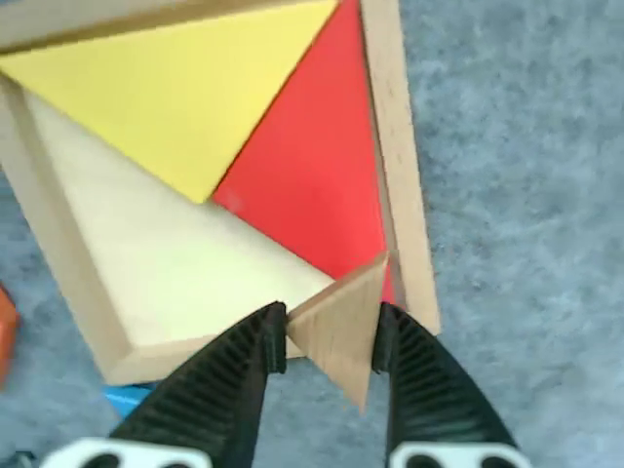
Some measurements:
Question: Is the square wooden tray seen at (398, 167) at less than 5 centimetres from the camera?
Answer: No

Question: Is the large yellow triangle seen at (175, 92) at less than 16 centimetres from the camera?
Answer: Yes

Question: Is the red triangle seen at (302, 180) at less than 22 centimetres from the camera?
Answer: Yes

